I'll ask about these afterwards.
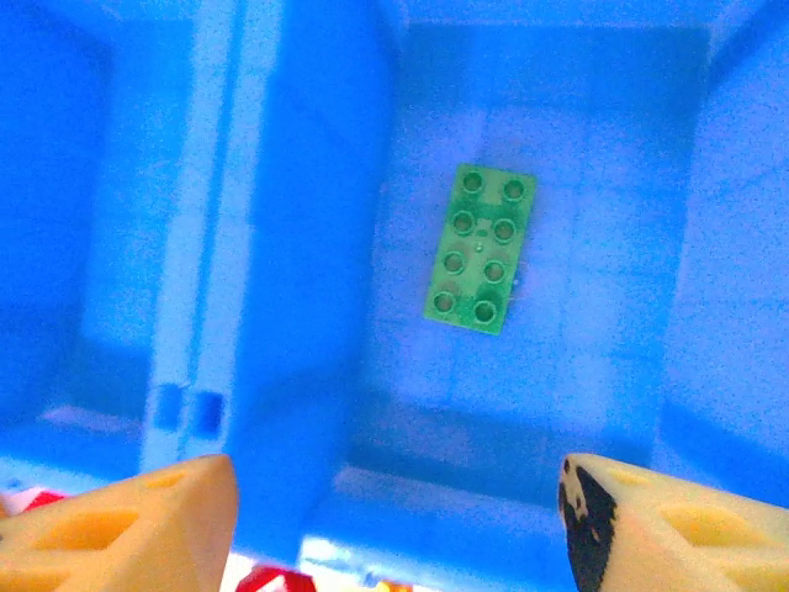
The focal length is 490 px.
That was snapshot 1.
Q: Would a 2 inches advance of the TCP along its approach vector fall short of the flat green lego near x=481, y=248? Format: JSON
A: {"result": true}
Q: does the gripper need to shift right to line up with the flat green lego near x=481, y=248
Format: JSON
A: {"result": true}
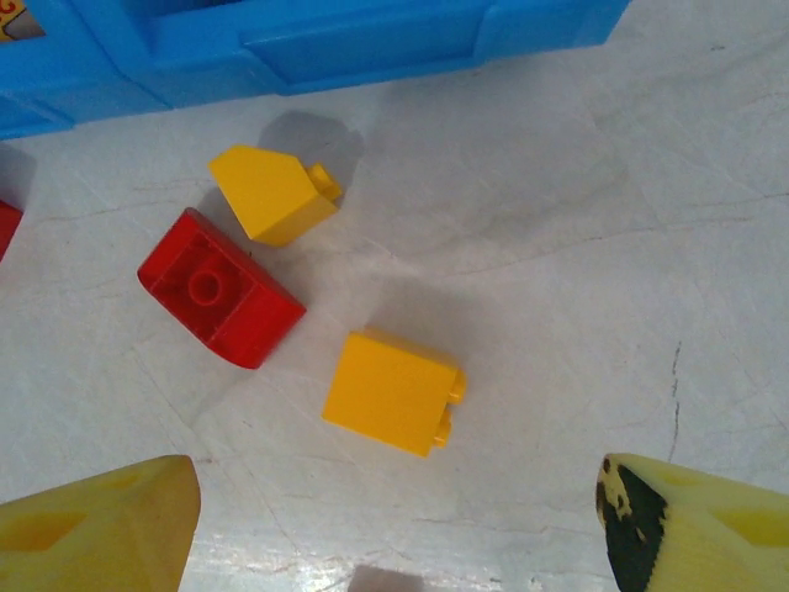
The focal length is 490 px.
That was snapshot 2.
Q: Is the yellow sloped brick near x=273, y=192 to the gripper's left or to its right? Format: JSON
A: {"result": "left"}
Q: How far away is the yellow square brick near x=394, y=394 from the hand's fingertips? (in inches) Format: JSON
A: {"result_in": 2.7}
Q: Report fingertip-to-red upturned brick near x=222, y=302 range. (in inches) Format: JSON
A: {"result_in": 4.4}
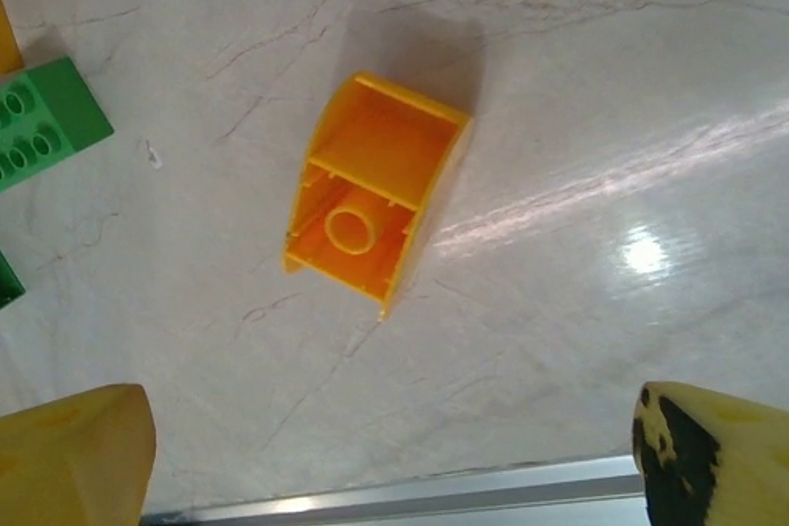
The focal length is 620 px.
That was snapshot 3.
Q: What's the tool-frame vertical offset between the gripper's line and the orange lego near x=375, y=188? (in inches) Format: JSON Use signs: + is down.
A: {"down_in": -0.3}
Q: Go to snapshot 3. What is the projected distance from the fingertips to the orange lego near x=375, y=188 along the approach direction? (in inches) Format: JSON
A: {"result_in": 2.4}
